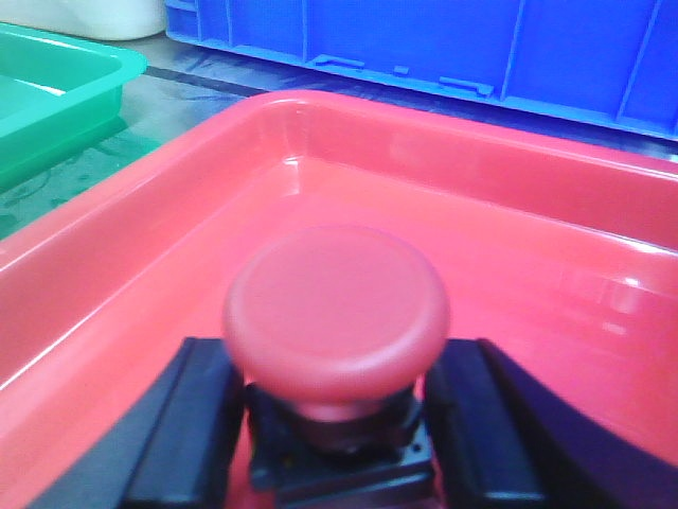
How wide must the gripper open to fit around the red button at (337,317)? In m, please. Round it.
0.04 metres
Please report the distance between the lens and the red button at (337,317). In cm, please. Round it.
9 centimetres
